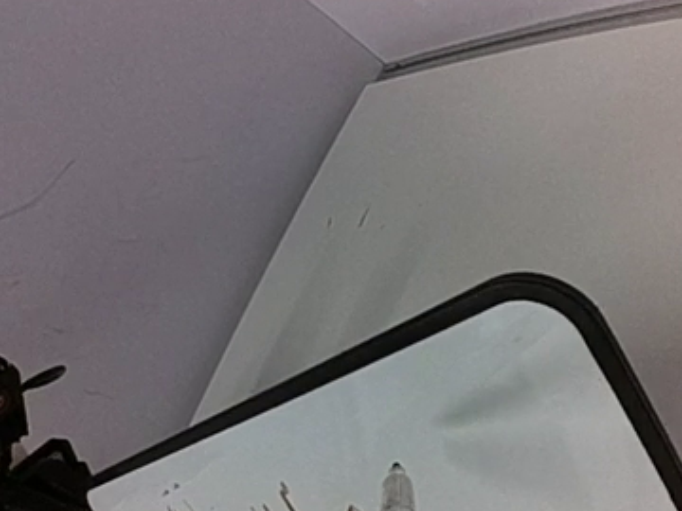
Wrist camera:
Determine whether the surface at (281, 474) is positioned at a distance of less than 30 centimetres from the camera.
Yep
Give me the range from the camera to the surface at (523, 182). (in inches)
18.6
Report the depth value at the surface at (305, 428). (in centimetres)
20.3
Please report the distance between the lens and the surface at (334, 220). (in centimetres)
68.2
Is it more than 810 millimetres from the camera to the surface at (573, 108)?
Nope
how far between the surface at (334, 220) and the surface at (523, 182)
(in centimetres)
25.5
